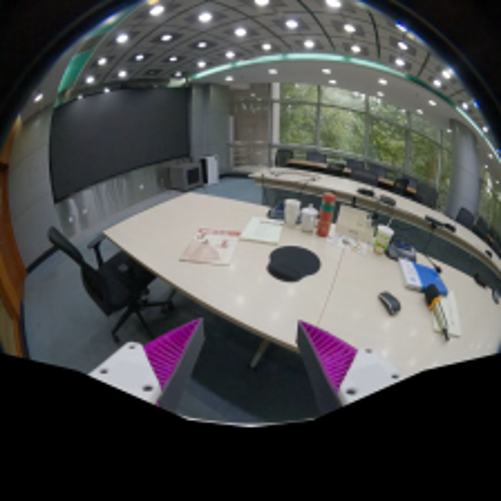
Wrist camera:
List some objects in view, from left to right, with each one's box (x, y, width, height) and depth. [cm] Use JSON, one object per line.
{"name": "black office chair", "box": [47, 226, 127, 116], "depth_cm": 105.7}
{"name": "black office chair", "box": [275, 150, 18, 18], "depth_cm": 461.7}
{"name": "white cup", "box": [284, 199, 16, 29], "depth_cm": 97.8}
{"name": "white cup", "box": [302, 204, 16, 29], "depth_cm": 93.5}
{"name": "black office chair", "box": [306, 150, 21, 13], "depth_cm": 418.7}
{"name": "red cylindrical bottle", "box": [318, 192, 17, 45], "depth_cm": 86.7}
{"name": "black office chair", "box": [351, 170, 27, 16], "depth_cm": 249.1}
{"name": "black office chair", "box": [367, 163, 20, 16], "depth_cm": 379.5}
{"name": "white cup", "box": [374, 226, 20, 29], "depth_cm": 75.6}
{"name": "black computer mouse", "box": [378, 291, 22, 24], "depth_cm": 52.2}
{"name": "black office chair", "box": [394, 179, 15, 18], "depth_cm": 229.1}

